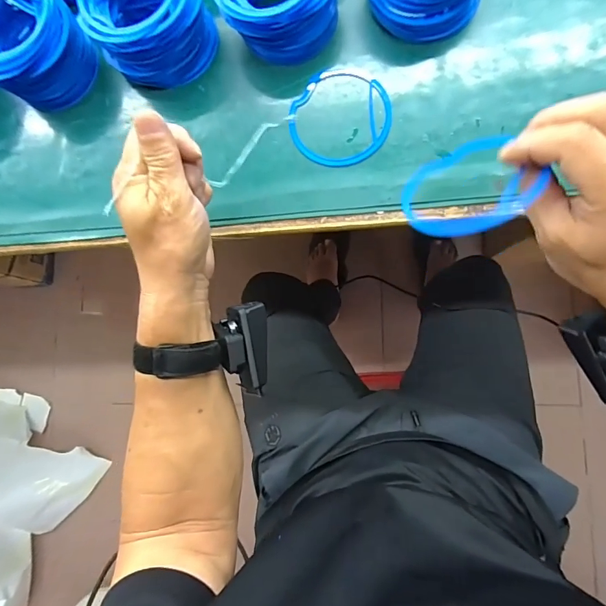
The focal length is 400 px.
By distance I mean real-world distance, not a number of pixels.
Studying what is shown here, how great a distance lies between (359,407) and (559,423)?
2.770 ft

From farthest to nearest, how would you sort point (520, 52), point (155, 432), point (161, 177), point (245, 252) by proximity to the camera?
point (245, 252), point (520, 52), point (155, 432), point (161, 177)

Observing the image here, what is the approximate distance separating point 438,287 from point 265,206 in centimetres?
44.0

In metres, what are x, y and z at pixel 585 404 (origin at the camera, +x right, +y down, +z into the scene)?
(0.721, 0.259, 0.993)

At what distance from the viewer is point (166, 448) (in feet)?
0.99

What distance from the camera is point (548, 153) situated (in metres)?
0.23

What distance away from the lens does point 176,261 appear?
285 mm

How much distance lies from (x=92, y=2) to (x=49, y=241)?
0.22 m

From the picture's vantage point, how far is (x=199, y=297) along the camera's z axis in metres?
0.31

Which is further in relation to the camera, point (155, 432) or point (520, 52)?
point (520, 52)

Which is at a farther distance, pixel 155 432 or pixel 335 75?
pixel 335 75

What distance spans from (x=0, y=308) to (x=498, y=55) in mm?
1533

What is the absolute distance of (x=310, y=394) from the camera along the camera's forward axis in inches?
21.36

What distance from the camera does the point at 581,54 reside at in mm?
340

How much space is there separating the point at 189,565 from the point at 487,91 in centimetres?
45.1

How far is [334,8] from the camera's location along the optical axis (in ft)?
1.22

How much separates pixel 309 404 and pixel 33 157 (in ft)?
1.39

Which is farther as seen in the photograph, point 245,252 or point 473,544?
point 245,252

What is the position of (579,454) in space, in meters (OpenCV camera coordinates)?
(0.718, 0.394, 1.011)

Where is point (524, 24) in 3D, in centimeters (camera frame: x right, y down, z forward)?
(19.8, -24.8, 35.1)

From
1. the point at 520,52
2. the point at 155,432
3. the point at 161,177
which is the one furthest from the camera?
the point at 520,52

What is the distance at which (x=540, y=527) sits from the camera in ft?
1.42

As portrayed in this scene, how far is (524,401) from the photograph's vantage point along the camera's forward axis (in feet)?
1.76
